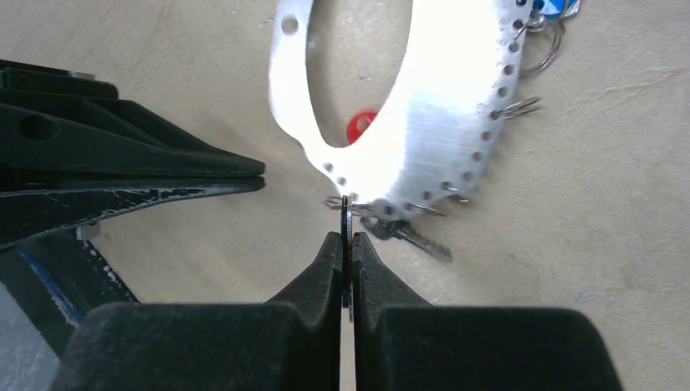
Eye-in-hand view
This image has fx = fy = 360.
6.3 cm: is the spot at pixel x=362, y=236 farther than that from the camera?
Yes.
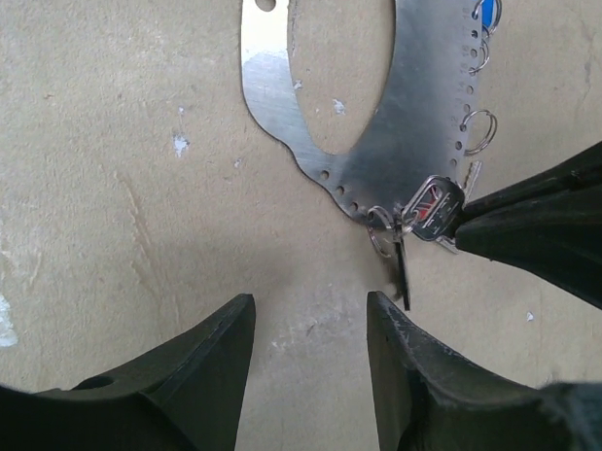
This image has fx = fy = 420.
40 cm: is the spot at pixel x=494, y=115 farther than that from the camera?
No.
